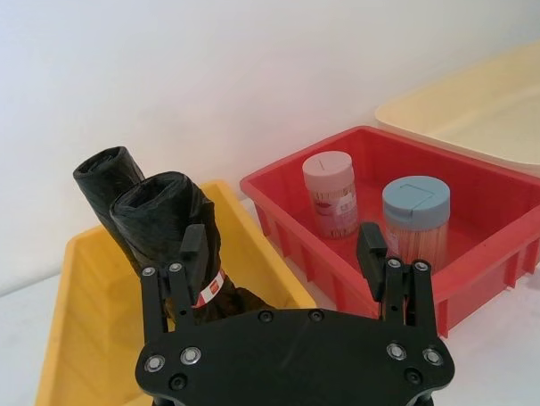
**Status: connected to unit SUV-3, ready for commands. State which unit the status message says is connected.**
Unit SUV-3

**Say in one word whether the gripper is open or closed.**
Open

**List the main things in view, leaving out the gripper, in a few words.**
Black rolls, two lidded containers, yellow, red and cream trays

**Give me the depth of the bag near [160, 213]. [cm] Roughly is fine.**
19 cm.

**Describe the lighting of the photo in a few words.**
Bright and fairly even

